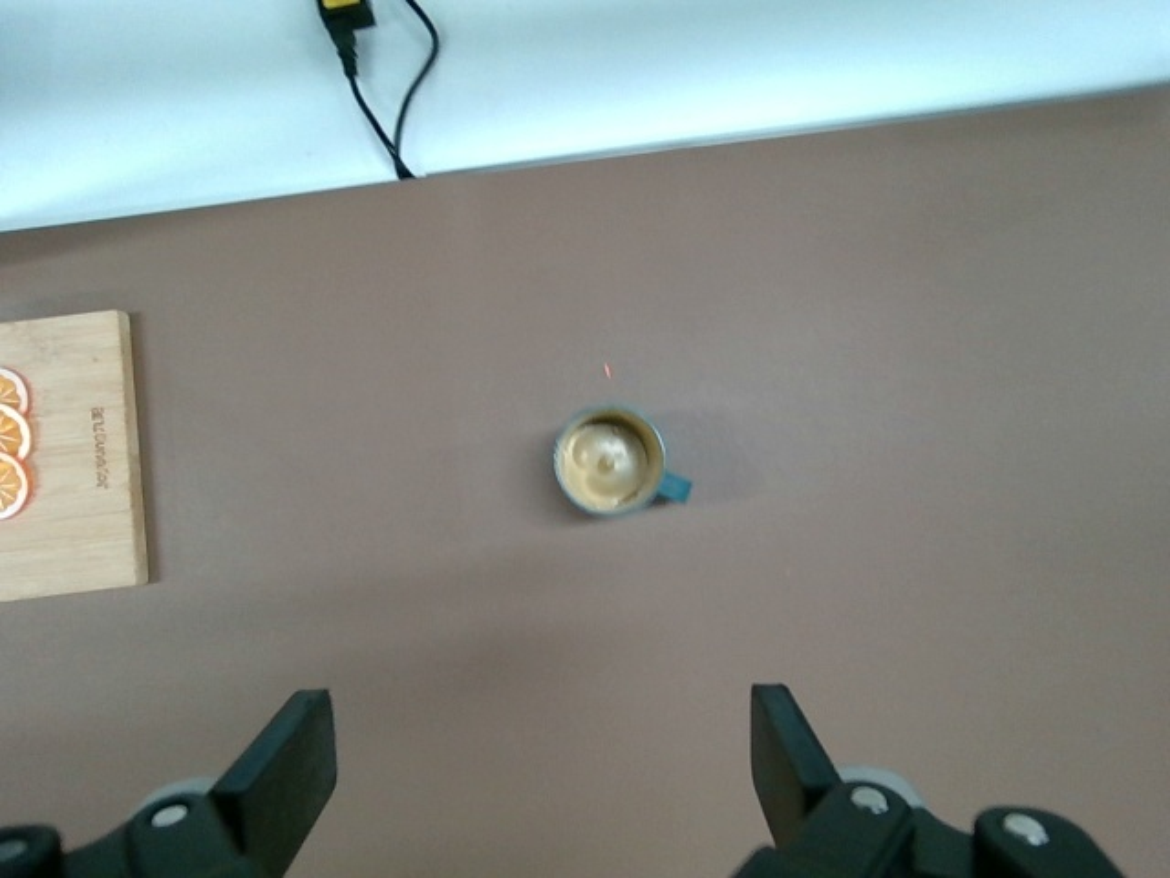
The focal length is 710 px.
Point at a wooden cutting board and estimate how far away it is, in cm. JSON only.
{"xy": [75, 538], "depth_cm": 59.1}
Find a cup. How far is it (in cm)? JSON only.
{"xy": [611, 471], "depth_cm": 60.5}
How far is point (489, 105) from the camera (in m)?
0.634
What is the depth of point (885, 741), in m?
0.593
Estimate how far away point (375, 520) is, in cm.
61.0
